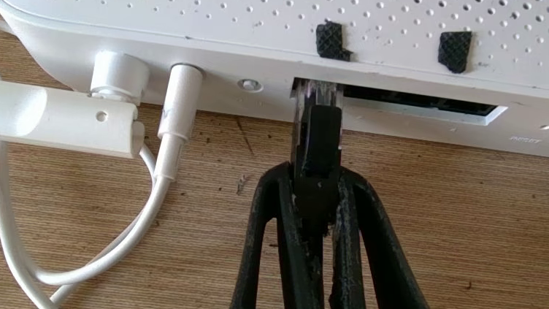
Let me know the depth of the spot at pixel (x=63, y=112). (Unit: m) 0.118 metres from the camera.
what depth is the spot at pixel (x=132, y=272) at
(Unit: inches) The depth is 5.2 inches.
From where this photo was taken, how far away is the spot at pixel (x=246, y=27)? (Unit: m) I'd estimate 0.120 metres.
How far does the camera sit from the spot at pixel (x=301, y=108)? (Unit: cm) Maybe 12.3 centimetres.
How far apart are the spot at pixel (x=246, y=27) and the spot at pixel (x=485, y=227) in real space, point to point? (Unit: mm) Looks like 92 millimetres.
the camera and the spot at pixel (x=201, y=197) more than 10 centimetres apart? yes
